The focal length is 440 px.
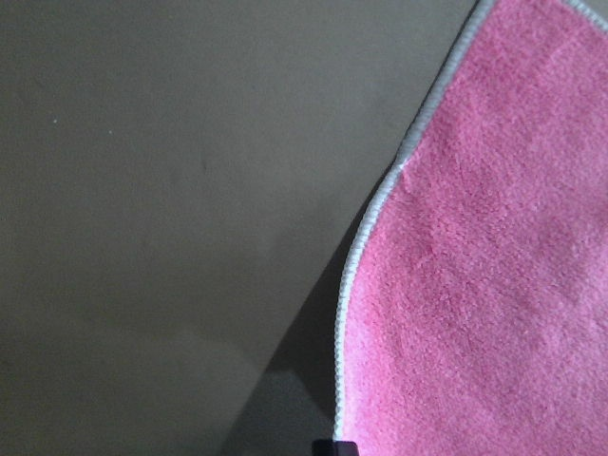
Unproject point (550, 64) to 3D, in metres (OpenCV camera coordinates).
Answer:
(0.112, -0.076, 0.200)

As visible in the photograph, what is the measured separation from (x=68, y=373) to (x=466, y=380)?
172 mm

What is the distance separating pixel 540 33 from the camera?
198mm

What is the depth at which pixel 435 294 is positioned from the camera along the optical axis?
197 mm

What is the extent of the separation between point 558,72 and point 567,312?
0.112 metres

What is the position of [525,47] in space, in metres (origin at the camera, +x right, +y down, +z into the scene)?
(0.099, -0.082, 0.197)

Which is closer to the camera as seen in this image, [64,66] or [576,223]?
[64,66]

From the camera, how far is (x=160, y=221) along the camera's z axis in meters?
0.177

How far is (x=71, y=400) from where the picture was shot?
0.579 ft

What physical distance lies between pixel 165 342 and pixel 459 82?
0.168m

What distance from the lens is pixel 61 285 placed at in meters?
0.172

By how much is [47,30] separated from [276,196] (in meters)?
0.106

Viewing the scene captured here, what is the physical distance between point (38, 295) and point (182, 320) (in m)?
0.056

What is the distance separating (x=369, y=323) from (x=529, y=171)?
0.101 metres

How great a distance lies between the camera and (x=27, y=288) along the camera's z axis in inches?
6.70

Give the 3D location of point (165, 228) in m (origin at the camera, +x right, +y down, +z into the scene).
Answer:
(-0.056, -0.001, 0.178)

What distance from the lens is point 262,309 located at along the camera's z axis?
0.616 feet

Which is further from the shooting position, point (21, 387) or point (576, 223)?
point (576, 223)

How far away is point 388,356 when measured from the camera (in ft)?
0.640

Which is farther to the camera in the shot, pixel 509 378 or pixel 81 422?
pixel 509 378

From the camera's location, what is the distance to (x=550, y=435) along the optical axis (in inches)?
8.56
